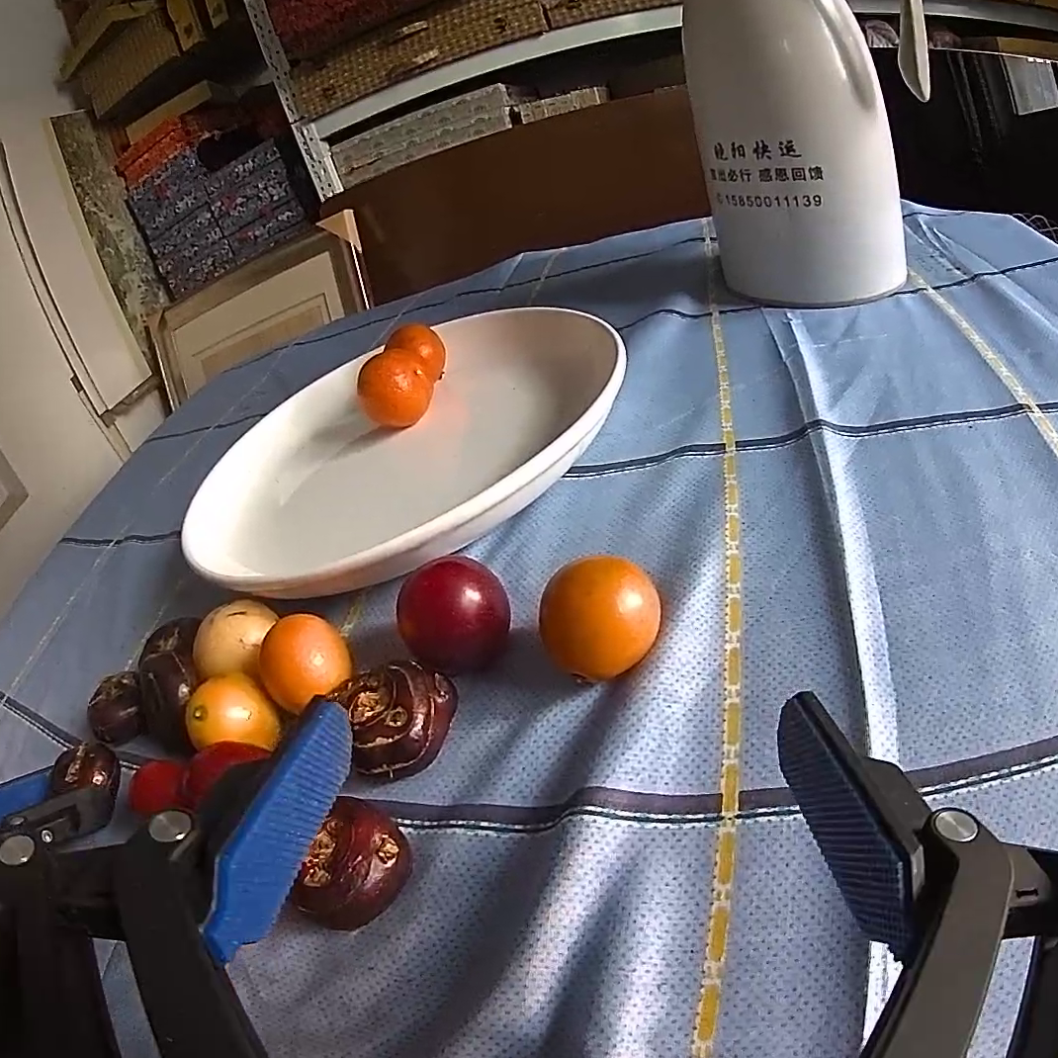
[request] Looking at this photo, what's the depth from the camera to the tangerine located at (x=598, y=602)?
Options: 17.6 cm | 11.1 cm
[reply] 17.6 cm
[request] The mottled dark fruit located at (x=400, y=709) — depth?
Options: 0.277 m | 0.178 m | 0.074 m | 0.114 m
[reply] 0.178 m
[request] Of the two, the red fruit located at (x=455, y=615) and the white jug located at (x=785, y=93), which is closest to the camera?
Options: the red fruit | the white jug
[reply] the red fruit
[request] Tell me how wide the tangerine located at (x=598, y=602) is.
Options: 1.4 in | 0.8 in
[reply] 1.4 in
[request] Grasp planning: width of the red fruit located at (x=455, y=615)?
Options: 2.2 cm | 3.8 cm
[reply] 3.8 cm
